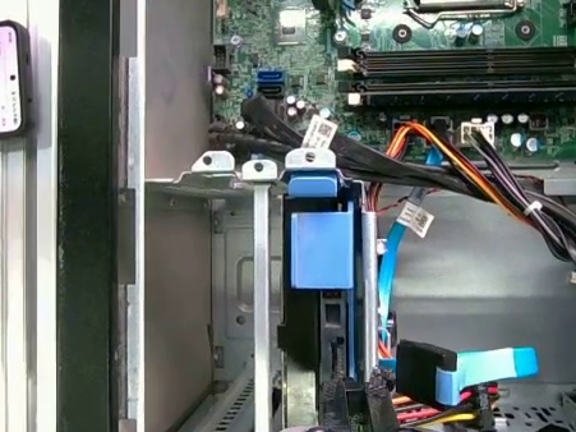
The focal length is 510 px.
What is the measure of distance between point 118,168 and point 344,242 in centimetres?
7.9

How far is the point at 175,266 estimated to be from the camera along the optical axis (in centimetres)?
26.8

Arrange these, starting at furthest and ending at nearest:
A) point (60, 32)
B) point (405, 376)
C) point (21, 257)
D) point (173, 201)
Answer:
1. point (21, 257)
2. point (173, 201)
3. point (60, 32)
4. point (405, 376)

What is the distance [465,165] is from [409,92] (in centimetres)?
5.8

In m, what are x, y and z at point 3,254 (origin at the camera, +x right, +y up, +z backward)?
(-0.198, -0.027, -0.364)

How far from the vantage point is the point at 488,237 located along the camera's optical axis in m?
0.315

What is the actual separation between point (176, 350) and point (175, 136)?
4.28 inches

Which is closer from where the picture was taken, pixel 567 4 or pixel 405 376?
pixel 405 376

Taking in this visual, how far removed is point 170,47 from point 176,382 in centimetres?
16.8

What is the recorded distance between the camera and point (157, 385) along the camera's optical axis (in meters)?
0.235

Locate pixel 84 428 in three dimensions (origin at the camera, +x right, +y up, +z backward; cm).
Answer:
(-6.5, -6.8, -16.7)

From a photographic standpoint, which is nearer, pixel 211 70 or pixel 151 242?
pixel 151 242

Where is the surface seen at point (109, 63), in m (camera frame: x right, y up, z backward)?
(-0.058, 0.049, -0.167)

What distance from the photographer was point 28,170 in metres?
0.361

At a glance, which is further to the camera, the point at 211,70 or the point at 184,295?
the point at 211,70

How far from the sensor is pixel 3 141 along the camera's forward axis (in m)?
0.364

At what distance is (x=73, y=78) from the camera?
0.551ft

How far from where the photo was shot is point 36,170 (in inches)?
14.20

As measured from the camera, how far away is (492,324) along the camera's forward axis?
0.314 metres

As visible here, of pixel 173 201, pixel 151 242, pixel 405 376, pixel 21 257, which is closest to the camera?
pixel 405 376

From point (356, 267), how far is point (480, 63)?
17.8cm

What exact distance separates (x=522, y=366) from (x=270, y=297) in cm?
8.5

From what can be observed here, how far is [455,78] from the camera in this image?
0.295m
